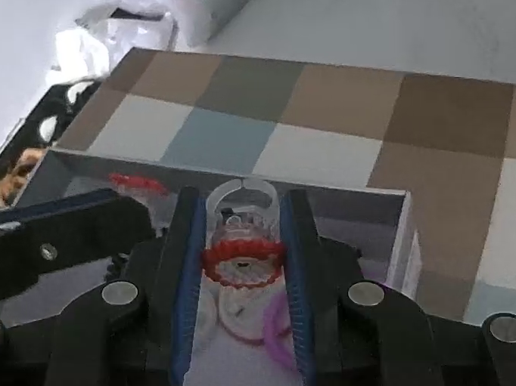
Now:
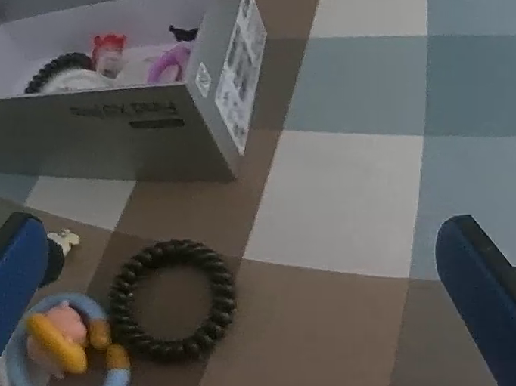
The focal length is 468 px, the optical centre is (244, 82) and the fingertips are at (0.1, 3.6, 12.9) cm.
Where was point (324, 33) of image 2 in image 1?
[495, 279]
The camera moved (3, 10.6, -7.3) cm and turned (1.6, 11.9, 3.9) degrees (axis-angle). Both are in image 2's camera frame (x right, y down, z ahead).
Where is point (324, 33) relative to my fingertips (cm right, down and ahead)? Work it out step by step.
In image 1: (495, 279)
Lens distortion: too large to triangulate
Estimated depth ≈ 25.0 cm
Right of the camera = (x - centre x) × depth / focal length = (324 - 244) × 25.0 / 468 = 4.3 cm
Down from the camera = (y - centre y) × depth / focal length = (33 - 82) × 25.0 / 468 = -2.6 cm
Offset = (right, down, depth) - fingertips = (4.3, -2.6, 25.0) - (0.1, 3.6, 12.9) = (4.2, -6.2, 12.1) cm
Between the fingers? no
